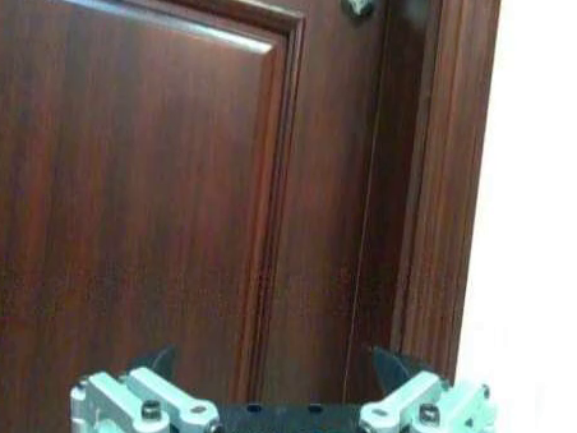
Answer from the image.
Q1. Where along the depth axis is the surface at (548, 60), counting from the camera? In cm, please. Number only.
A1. 51.9

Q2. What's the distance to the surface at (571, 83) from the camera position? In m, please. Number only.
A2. 0.529

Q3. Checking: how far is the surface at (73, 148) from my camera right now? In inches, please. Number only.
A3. 18.3

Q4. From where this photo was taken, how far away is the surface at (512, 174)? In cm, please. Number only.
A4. 51.0

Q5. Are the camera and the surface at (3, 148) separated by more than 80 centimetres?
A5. no

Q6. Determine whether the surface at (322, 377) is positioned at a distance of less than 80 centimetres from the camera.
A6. yes

